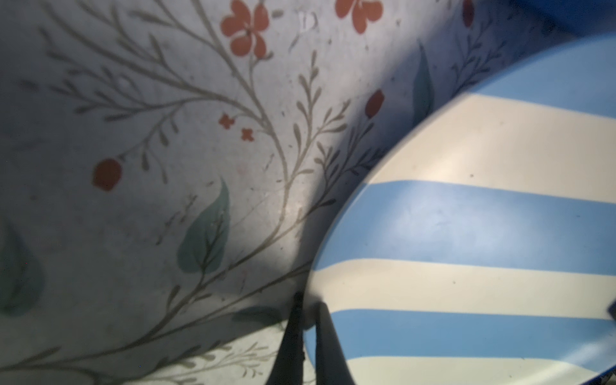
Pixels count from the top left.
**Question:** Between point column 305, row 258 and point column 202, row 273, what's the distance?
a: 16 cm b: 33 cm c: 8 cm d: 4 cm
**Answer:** d: 4 cm

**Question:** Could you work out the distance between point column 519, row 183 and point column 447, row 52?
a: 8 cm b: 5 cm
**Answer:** b: 5 cm

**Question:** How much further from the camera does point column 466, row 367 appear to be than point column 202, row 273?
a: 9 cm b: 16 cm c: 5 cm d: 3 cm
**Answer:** c: 5 cm

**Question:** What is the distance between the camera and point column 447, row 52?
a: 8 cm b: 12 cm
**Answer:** a: 8 cm

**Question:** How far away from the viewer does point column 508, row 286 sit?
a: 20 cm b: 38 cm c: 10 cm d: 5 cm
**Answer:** c: 10 cm

